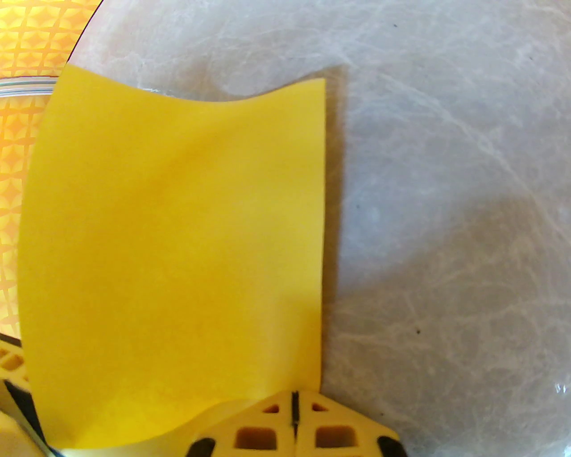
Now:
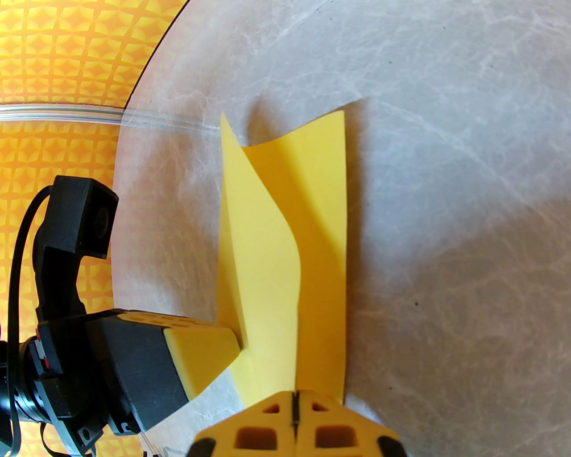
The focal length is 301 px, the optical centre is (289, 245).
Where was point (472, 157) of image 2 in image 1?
[501, 164]
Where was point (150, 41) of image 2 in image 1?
[89, 4]
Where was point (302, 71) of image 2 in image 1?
[267, 26]
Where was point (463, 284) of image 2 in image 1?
[476, 314]
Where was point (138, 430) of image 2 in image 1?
moved
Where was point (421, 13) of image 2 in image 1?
out of view
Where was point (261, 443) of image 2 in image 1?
on the gripper
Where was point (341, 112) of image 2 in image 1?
[322, 81]
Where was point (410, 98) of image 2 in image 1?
[423, 75]
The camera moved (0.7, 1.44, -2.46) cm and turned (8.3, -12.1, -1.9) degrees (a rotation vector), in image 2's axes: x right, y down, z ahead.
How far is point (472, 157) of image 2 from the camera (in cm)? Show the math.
In image 1: (501, 164)
Lens distortion: too large to triangulate
Depth ≈ 6.5 cm
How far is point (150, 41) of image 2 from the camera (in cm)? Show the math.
In image 1: (89, 4)
Lens distortion: too large to triangulate
Depth ≈ 38.0 cm
